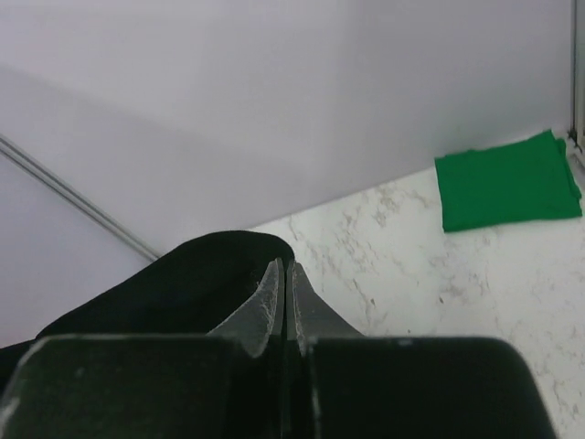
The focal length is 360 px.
**Tell me the distance from the viewpoint to pixel (558, 273).**
About 22.4 inches

**For this image, determine the depth of pixel (194, 185).**
About 37.5 inches

**Answer this for the image: pixel (393, 58) closer to the camera than pixel (132, 272)?**
Yes

**Estimate the real-world distance between pixel (163, 197) and pixel (132, 272).**
About 11.7 inches

**How far off is pixel (163, 197) from whoever took this picture?**
About 39.3 inches

**pixel (129, 219) further than 80 inches from cam**
No

**How much distance separates the camera from pixel (261, 211)?**
About 39.8 inches

